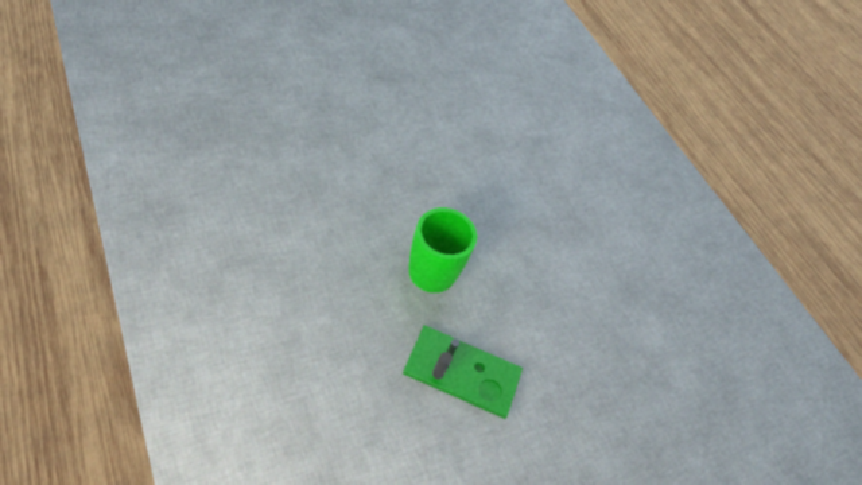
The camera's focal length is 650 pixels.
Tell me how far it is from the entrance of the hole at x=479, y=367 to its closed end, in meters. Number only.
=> 0.006
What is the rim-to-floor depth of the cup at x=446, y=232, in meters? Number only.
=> 0.076
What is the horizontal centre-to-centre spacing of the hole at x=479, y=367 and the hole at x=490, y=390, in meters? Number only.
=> 0.026
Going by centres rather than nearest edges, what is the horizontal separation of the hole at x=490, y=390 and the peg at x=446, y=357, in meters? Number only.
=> 0.055
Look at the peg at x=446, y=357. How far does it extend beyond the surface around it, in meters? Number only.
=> 0.038
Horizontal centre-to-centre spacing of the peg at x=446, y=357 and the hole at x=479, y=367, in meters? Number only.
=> 0.044
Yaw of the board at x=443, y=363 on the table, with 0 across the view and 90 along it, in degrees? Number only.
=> 21
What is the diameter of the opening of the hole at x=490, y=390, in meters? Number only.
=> 0.024
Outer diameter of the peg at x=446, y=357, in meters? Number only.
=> 0.012
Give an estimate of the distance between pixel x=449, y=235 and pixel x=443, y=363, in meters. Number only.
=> 0.154
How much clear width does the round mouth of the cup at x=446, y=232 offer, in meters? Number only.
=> 0.054
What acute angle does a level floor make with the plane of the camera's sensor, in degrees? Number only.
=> 36
